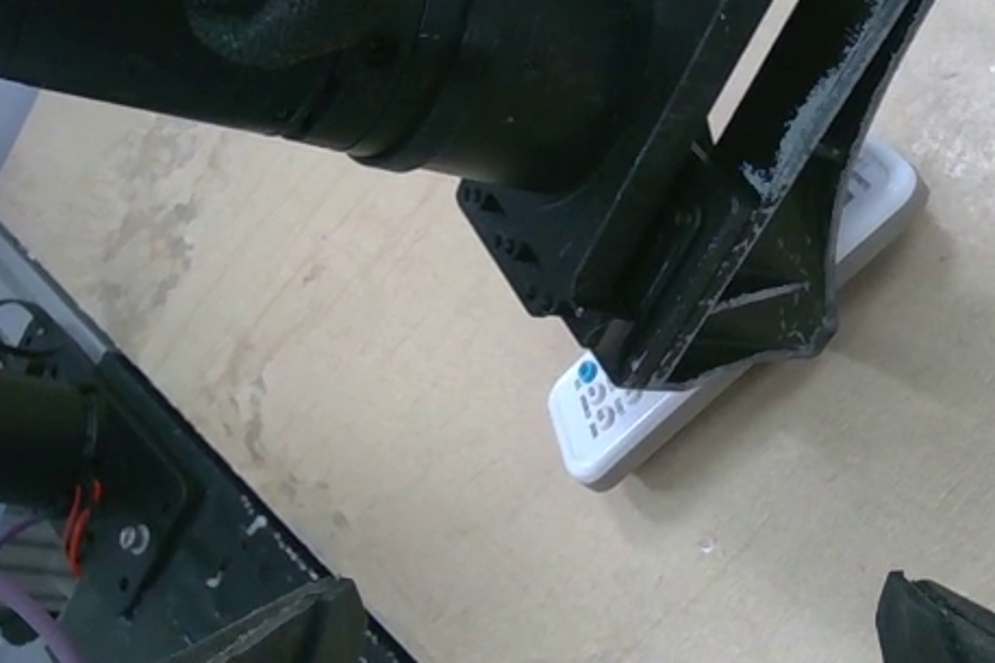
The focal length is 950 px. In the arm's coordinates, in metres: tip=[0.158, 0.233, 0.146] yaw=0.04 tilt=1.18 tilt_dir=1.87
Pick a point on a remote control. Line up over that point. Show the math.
Remote control: at (618, 422)
Where the gripper would land: (885, 630)
Gap right in the image ≈ -0.068 m
Gap up in the image ≈ 0.062 m
Image right, in the arm's axes = (cos(yaw), sin(yaw)) = (cos(0.04), sin(0.04)) = (0.999, 0.040)
Image up, in the arm's axes = (-sin(yaw), cos(yaw)) = (-0.040, 0.999)
Move = gap right × image right + gap up × image up = -0.068 × (0.999, 0.040) + 0.062 × (-0.040, 0.999) = (-0.070, 0.059) m
Goal = tip + move = (0.158, 0.233) + (-0.070, 0.059) = (0.088, 0.292) m
Distance to move = √((-0.070)² + 0.059²) = 0.092 m
Lined up to begin with (within 0.02 m)? 0.092 ≥ 0.02, so no
